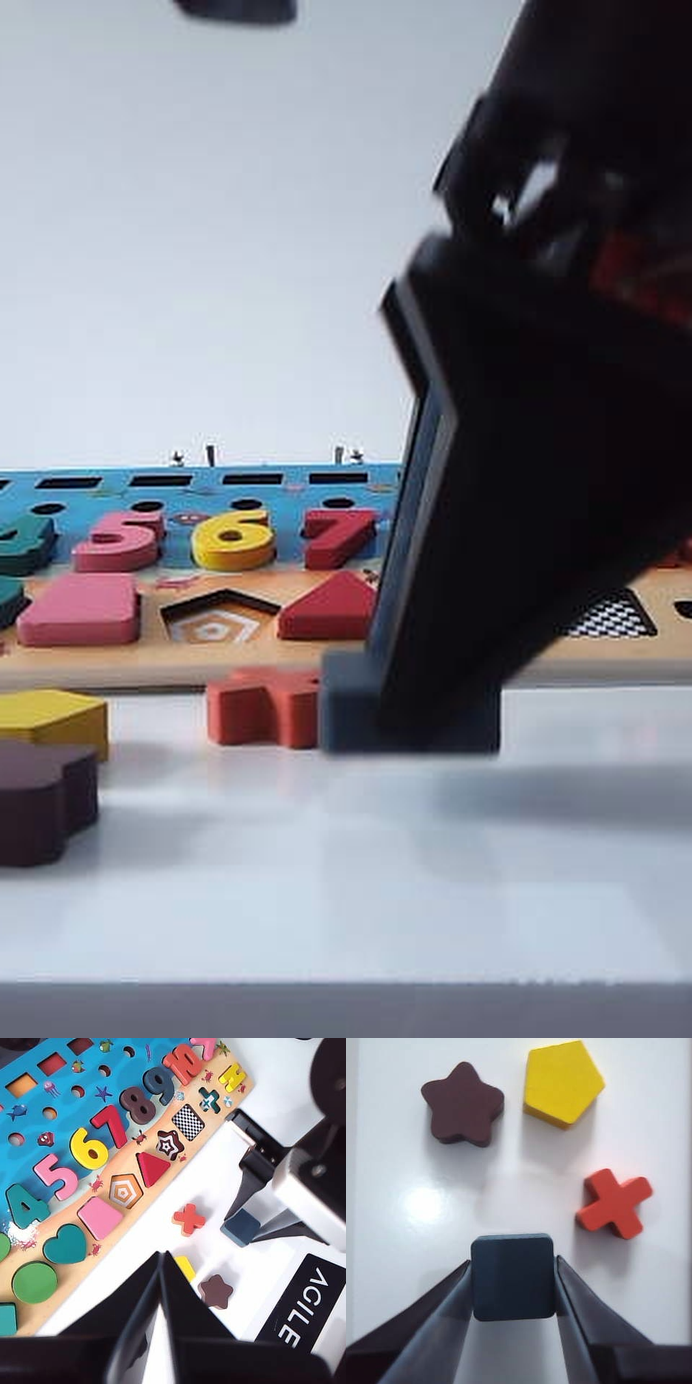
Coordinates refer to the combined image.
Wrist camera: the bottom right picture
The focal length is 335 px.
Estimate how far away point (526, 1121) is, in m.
0.160
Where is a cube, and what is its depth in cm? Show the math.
Location: (513, 1277)
Endpoints: (512, 1235), (514, 1320)
Apparent size = √((514 - 512)² + (1320 - 1235)²) = 85 px
Actual size ≈ 2.8 cm
Depth = focal length · actual size / apparent size = 335 · 2.8 / 85 = 11.0 cm
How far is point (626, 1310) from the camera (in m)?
0.168
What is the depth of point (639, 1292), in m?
0.169
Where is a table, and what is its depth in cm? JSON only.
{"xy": [515, 1187], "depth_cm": 16.0}
